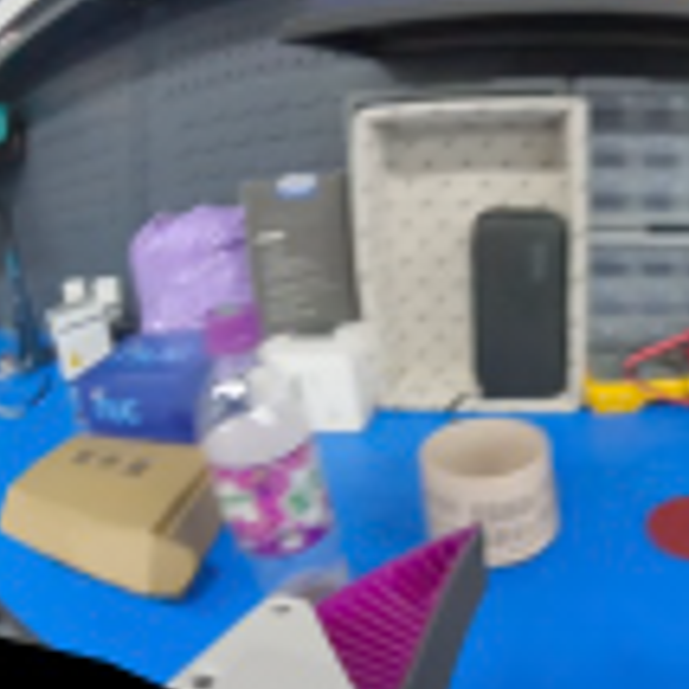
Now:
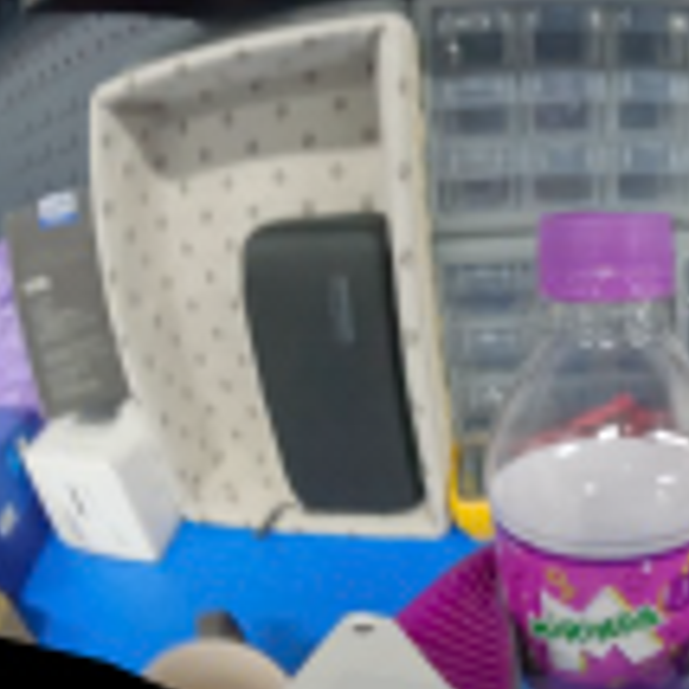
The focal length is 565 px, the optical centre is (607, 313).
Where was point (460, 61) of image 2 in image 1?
[601, 124]
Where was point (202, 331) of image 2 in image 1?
[411, 279]
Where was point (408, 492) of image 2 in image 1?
[558, 382]
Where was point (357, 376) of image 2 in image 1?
[540, 302]
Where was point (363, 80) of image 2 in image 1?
[545, 131]
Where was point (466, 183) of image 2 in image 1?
[601, 197]
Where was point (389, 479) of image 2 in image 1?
[550, 373]
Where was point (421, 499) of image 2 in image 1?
[565, 387]
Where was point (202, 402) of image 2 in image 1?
[399, 330]
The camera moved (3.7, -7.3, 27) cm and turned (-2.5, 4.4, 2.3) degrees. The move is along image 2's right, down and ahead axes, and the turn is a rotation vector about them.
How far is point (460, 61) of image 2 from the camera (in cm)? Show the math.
In image 1: (601, 124)
Lens distortion: too large to triangulate
Estimated depth ≈ 36.0 cm
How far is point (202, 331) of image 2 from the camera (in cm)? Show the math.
In image 1: (411, 279)
Lens distortion: too large to triangulate
Estimated depth ≈ 37.2 cm
